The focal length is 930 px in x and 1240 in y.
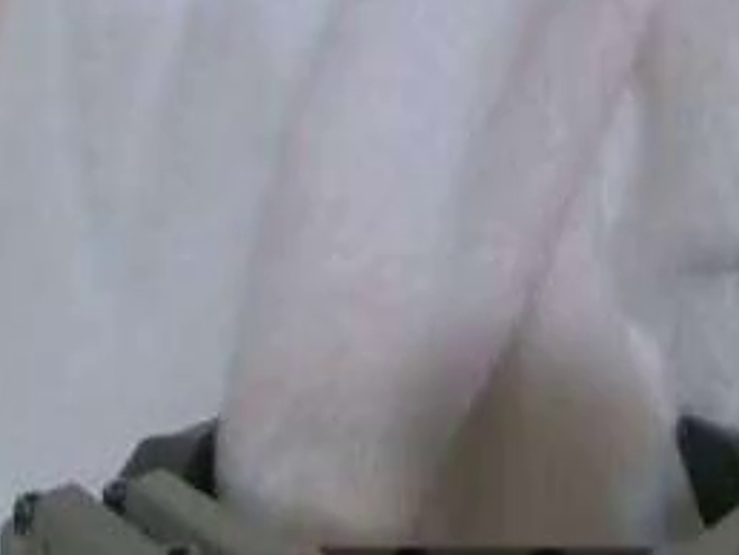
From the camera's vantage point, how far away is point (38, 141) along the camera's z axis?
0.30 m

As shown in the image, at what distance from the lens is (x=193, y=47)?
0.947 feet

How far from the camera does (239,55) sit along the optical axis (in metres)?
0.28

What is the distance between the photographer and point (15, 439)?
286 mm

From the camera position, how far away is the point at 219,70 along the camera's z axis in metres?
0.28
